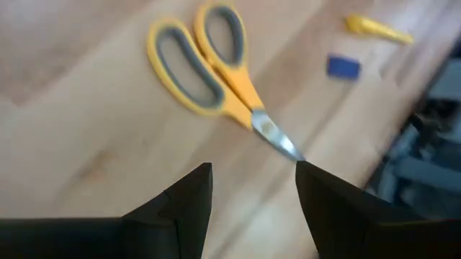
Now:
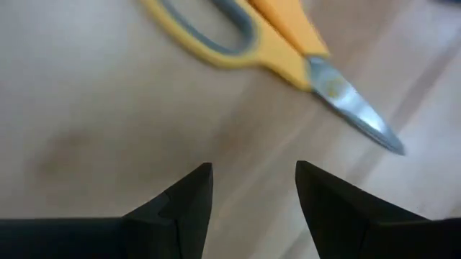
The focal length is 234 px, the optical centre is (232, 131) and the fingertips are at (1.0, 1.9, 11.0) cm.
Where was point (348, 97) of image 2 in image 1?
[275, 131]
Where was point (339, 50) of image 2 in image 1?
[271, 104]
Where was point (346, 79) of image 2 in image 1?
[273, 122]
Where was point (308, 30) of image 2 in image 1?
[253, 92]
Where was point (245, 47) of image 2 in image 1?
[216, 104]
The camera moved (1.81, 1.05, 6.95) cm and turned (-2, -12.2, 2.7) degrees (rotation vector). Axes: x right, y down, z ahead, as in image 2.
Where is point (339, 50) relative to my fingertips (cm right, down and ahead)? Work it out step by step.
Match in image 1: (271, 104)
Lens distortion: small
With the camera's turn undone = (271, 104) rotated by (2, 12.2, -2.7) degrees = (324, 91)
Shift in y = 91 - 50 = 41 px
Pixels from centre = 91 - 131 = -40 px
Depth = (focal length × move down - pixels from centre × move ahead) / shift = (234 × 1.05 - (-40) × 6.95) / 41 = (245.7 - (-278)) / 41 = 523.7 / 41 = 12.8 cm
Right of the camera = (x - centre x) × depth / focal length = (339 - 232) × 12.8 / 234 = 5.9 cm
Down from the camera = (y - centre y) × depth / focal length = (50 - 131) × 12.8 / 234 = -4.4 cm
From the fingertips = (right, down, depth) - fingertips = (5.9, -4.4, 12.8) - (1.0, 1.9, 11.0) = (4.9, -6.3, 1.8) cm
Between the fingers? no
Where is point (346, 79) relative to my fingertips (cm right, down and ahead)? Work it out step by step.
Match in image 1: (273, 122)
Lens distortion: small
With the camera's turn undone = (273, 122) rotated by (2, 12.2, -2.7) degrees = (327, 110)
Shift in y = 110 - 79 = 31 px
Pixels from centre = 110 - 131 = -21 px
Depth = (focal length × move down - pixels from centre × move ahead) / shift = (234 × 1.05 - (-21) × 6.95) / 31 = (245.7 - (-145.95)) / 31 = 391.65 / 31 = 12.6 cm
Right of the camera = (x - centre x) × depth / focal length = (346 - 232) × 12.6 / 234 = 6.1 cm
Down from the camera = (y - centre y) × depth / focal length = (79 - 131) × 12.6 / 234 = -2.8 cm
From the fingertips = (right, down, depth) - fingertips = (6.1, -2.8, 12.6) - (1.0, 1.9, 11.0) = (5.1, -4.7, 1.6) cm
Between the fingers? no
